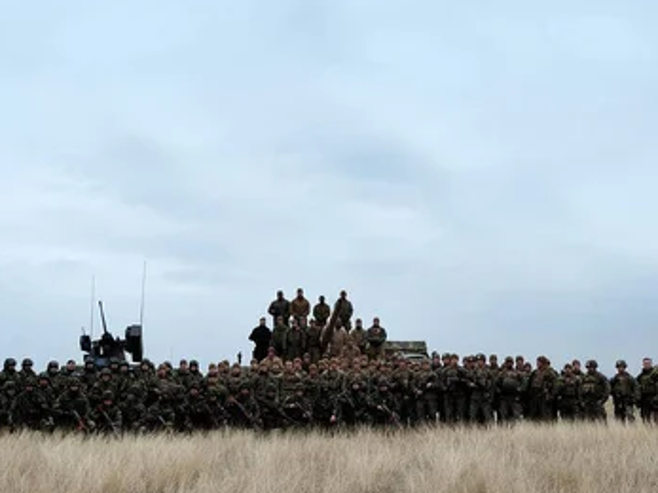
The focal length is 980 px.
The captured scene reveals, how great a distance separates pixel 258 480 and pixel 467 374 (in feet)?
25.2

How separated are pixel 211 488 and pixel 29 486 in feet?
6.69

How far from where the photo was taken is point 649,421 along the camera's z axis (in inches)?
643

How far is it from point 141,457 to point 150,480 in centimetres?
135

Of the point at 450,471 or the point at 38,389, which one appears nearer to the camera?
the point at 450,471

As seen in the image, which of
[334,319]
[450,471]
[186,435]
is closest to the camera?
[450,471]

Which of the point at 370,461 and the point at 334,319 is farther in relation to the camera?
the point at 334,319

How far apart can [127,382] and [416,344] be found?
8.83m

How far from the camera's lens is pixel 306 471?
37.4 ft

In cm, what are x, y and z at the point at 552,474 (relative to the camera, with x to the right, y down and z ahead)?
(244, 249, 1062)

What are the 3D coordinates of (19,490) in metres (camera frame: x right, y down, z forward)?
(-3.28, 2.59, 10.27)

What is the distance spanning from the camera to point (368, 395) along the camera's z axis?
55.3ft

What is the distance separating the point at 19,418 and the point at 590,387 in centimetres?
1000

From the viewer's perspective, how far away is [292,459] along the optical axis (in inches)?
484

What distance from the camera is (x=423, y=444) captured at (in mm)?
14183

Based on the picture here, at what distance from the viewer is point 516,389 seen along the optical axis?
1766 cm

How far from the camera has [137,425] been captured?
16.2 metres

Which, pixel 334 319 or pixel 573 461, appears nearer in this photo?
pixel 573 461

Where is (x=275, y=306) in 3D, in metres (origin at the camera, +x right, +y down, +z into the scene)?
(-1.17, 1.32, 21.42)

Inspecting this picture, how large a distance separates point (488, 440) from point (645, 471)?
3521mm

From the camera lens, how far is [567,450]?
42.2ft

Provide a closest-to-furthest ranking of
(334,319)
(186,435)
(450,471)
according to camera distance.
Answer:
(450,471), (186,435), (334,319)

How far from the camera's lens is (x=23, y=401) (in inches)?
642
